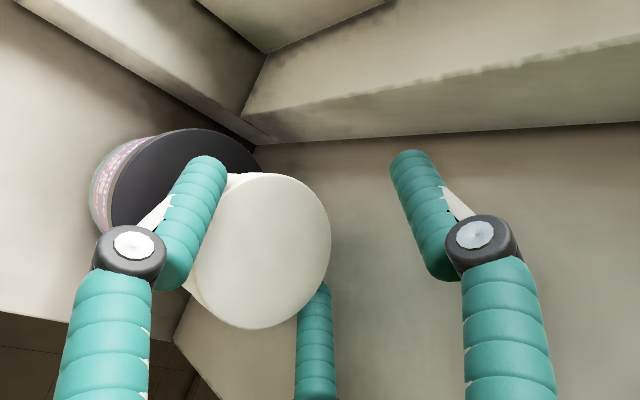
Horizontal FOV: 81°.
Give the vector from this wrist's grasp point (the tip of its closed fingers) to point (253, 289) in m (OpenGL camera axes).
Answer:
(-0.020, -0.020, -0.001)

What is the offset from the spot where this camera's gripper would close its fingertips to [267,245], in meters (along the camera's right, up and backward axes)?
(-0.015, -0.005, -0.003)

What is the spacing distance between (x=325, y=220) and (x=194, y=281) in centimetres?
5.4

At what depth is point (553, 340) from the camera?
11.4 cm

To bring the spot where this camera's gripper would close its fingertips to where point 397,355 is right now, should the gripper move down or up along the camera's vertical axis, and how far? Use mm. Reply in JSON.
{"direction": "down", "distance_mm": 50}

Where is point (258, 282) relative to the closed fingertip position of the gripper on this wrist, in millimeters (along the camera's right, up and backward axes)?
(-18, -18, -2)

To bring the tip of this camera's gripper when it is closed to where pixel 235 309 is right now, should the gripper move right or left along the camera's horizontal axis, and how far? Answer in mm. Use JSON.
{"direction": "left", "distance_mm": 25}

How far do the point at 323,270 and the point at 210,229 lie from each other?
0.051 m

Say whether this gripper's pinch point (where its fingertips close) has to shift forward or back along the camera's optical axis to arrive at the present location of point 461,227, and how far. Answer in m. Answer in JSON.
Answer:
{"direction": "back", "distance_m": 0.047}

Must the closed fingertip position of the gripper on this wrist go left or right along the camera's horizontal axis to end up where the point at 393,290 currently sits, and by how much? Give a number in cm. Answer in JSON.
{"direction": "right", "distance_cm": 3.5}

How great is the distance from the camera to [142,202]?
184 millimetres

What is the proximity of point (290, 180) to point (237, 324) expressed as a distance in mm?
53

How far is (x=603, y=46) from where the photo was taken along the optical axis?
0.099 m

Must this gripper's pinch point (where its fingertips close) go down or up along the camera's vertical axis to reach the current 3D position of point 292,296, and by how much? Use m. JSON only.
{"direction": "down", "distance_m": 0.025}

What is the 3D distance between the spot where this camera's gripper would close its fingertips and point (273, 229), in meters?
0.014

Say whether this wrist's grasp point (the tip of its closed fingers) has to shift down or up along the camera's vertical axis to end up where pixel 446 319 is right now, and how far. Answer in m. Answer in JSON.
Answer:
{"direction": "down", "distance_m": 0.033}

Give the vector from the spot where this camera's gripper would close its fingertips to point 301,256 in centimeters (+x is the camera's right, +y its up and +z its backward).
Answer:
(-0.4, -1.0, -1.3)

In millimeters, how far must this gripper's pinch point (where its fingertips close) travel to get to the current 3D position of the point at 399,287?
56

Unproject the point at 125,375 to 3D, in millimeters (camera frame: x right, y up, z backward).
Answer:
(-32, -29, -61)

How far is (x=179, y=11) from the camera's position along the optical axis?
0.772ft
